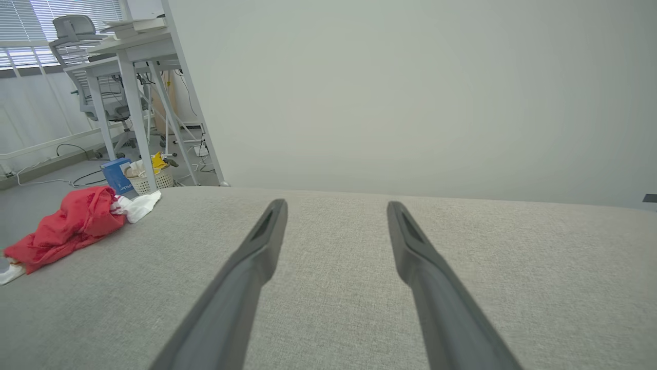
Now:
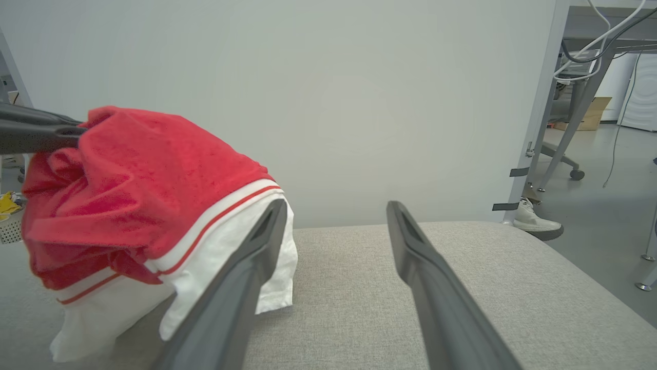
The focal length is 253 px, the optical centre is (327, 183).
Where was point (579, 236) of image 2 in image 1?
out of view
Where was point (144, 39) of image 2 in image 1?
[284, 15]
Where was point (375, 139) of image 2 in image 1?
[508, 108]
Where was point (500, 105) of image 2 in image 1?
out of view
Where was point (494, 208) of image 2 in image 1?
[644, 200]
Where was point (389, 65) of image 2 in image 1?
[538, 24]
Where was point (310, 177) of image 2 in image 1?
[425, 148]
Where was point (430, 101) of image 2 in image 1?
[586, 65]
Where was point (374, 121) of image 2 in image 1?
[510, 89]
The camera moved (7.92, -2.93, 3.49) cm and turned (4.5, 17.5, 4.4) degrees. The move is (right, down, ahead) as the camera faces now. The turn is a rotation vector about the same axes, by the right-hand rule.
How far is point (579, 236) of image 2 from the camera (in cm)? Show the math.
Match in image 1: out of view, so can't triangulate
Depth by eye ≈ 105.5 cm
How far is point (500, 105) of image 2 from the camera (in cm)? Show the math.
Match in image 1: out of view, so can't triangulate
Depth by eye ≈ 53.6 cm
